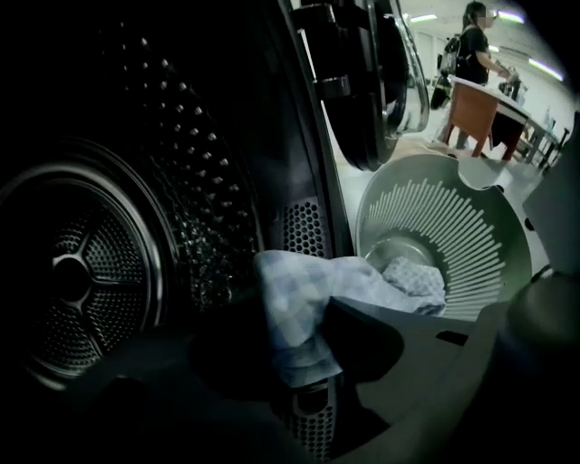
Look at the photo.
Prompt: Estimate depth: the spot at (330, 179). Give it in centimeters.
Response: 12.3

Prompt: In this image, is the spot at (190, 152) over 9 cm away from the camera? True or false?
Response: True

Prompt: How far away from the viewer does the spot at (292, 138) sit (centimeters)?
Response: 10.2

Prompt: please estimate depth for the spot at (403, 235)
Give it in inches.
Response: 14.6

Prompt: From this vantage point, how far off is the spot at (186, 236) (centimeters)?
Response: 30.9

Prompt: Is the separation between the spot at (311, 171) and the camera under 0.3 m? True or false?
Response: True

